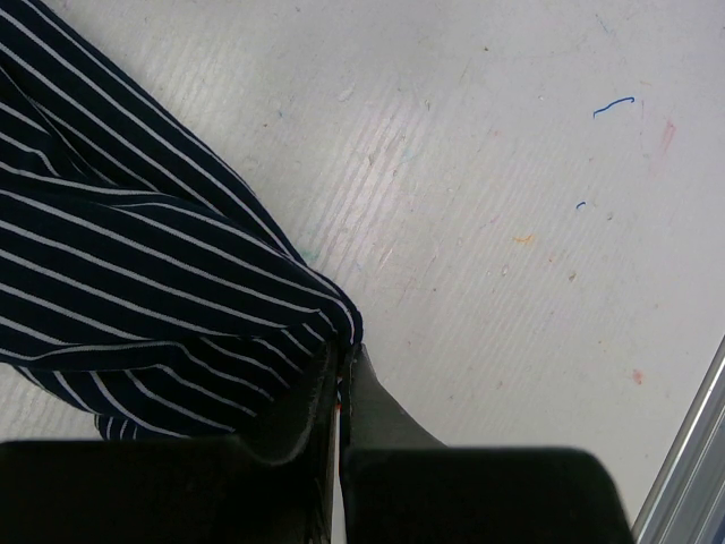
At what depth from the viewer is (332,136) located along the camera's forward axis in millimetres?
149

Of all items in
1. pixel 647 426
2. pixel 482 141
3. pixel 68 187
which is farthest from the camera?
pixel 647 426

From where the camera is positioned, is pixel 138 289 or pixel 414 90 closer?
pixel 138 289

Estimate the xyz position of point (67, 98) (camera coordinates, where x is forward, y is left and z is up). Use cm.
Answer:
(11.5, 8.0, 4.7)

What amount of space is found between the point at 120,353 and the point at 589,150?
0.629 feet

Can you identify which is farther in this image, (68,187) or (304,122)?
(304,122)

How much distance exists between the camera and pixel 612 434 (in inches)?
8.63

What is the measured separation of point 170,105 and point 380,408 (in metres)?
0.108

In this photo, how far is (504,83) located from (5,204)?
0.165 m

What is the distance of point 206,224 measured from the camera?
127 mm

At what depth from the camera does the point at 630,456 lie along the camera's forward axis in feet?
0.742

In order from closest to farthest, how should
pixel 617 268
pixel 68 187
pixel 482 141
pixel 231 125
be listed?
1. pixel 68 187
2. pixel 231 125
3. pixel 482 141
4. pixel 617 268

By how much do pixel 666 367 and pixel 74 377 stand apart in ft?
0.847

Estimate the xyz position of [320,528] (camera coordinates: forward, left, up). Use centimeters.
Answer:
(6.9, 0.8, -4.0)

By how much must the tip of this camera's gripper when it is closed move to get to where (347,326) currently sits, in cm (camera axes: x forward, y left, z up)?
(0.3, 0.0, 0.7)

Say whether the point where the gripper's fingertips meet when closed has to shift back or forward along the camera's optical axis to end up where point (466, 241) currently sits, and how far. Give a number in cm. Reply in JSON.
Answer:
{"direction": "forward", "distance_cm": 2.5}

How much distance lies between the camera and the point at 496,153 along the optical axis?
0.172m

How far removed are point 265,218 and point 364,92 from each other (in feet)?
0.182

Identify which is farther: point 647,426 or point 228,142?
point 647,426

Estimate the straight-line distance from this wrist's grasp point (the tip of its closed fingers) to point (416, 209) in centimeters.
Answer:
5.7

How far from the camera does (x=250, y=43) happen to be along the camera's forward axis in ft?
0.448

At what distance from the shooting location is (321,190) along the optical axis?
0.151 meters

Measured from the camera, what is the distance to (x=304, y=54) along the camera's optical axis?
142 mm

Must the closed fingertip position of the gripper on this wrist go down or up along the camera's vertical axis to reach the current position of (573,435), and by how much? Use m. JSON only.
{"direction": "down", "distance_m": 0.052}

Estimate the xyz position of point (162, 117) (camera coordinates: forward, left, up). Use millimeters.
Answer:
(124, 59, 45)

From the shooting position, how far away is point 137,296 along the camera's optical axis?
0.402ft

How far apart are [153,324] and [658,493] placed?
0.266m
